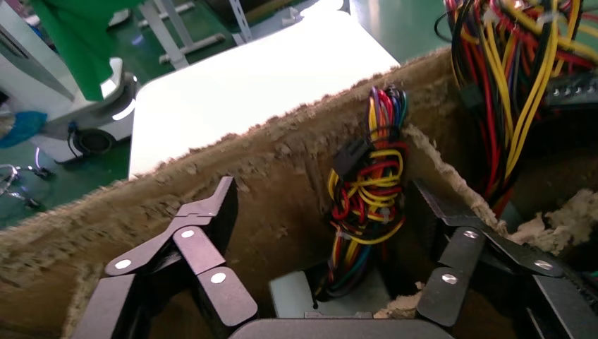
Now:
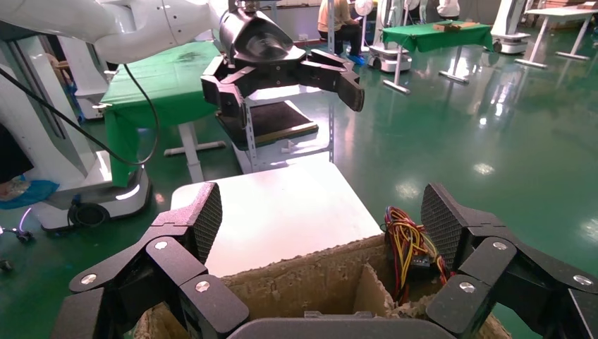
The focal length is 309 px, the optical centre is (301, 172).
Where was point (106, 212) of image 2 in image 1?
[110, 136]
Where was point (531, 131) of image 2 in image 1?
out of view
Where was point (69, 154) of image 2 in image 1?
[42, 76]
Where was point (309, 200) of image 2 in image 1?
[313, 68]
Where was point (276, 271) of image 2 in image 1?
[180, 178]
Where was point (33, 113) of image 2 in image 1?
out of view
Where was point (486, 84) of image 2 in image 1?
out of view
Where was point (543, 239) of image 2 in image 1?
out of view
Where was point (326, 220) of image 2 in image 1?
[339, 90]
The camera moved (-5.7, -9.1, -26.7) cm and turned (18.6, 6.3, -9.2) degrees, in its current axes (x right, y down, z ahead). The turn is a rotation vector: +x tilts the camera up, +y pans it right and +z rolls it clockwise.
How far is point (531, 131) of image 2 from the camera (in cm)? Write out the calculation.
Same point in image 1: out of view, so can't triangulate
Estimated depth ≈ 278.2 cm
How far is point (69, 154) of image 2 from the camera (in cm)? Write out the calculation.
Same point in image 1: (42, 76)
Lens distortion: small
Corrected for the turn = (42, 76) rotated by (-18.6, -6.3, 9.2) degrees = (12, 131)
Parallax in x = 12 − 69 = -57 px
Pixels from centre = 12 − 301 = -289 px
Depth = (focal length × move right − pixels from centre × move ahead) ÷ parallax = (309 × (-5.7) − (-289) × (-26.7)) ÷ (-57) = (-1761.3 − 7716.3) ÷ (-57) = -9477.6 ÷ (-57) = 166.3 cm
